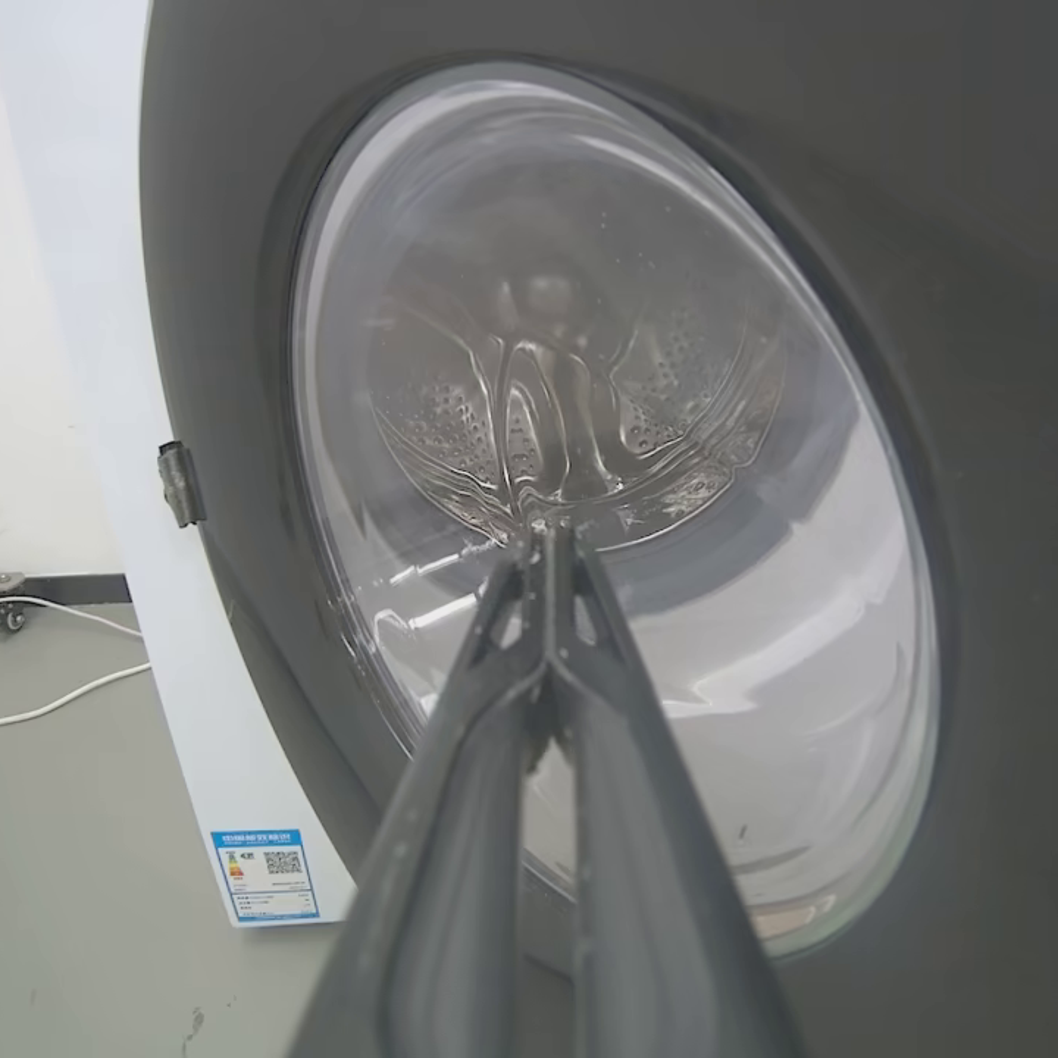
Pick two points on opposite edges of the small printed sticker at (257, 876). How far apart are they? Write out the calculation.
True size ≈ 6.9 cm
Edge pixels: (227, 883), (306, 865)
Size in the image = √((306 - 227)² + (883 - 865)²) = 81 px
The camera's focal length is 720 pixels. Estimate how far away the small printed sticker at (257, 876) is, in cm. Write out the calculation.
Depth = focal length × true size / size in the image = 720 × 6.9 / 81 = 61.3 cm
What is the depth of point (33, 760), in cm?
83.9
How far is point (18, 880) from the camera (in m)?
0.69
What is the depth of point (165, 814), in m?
0.77
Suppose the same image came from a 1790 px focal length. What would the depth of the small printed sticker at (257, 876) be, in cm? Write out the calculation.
Depth = focal length × true size / size in the image = 1790 × 6.9 / 81 = 152.5 cm
